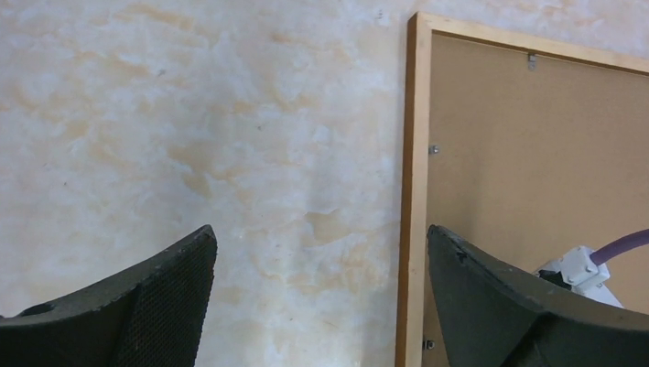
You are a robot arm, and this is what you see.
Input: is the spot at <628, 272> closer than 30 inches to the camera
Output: yes
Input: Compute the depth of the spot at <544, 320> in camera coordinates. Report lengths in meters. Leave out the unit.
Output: 0.073
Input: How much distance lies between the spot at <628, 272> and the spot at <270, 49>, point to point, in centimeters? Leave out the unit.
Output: 42.8
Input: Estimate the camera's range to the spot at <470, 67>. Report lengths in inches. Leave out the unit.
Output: 15.4
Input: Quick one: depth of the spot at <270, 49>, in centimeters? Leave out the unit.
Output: 34.3
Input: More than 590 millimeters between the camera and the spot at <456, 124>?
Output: no
